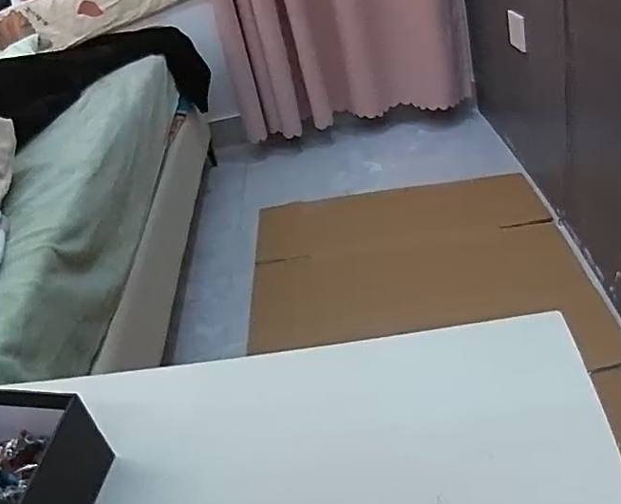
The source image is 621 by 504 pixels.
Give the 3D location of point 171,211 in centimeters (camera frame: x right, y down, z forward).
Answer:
(-26.8, -8.4, 112.4)

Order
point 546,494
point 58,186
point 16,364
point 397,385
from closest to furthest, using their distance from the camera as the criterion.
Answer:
1. point 546,494
2. point 397,385
3. point 16,364
4. point 58,186

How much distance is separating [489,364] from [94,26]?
1.657 meters

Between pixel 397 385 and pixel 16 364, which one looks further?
pixel 16 364

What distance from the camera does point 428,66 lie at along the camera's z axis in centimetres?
162.8

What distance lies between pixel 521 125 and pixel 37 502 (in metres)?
1.389

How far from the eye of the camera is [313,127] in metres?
1.822

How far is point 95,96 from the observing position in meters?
1.111

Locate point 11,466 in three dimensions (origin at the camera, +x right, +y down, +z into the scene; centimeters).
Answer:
(-17.7, 12.3, 29.7)

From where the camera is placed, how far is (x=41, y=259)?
61.4 centimetres

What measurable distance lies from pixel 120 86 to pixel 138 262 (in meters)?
0.433

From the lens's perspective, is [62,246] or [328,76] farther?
[328,76]

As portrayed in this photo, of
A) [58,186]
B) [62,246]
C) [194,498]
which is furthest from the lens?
[58,186]

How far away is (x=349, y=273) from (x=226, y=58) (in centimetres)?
76.9

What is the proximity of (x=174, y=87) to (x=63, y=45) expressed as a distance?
563mm

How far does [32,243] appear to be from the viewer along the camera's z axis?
25.09 inches

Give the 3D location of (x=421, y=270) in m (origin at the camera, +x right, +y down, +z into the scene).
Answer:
(0.221, 0.034, 1.162)

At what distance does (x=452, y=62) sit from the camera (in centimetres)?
162.2

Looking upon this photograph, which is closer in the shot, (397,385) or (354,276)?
(397,385)

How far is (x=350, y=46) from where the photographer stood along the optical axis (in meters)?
1.599

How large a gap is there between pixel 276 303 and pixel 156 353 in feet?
1.069

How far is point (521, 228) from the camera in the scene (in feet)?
4.030

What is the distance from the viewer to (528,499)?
0.264m
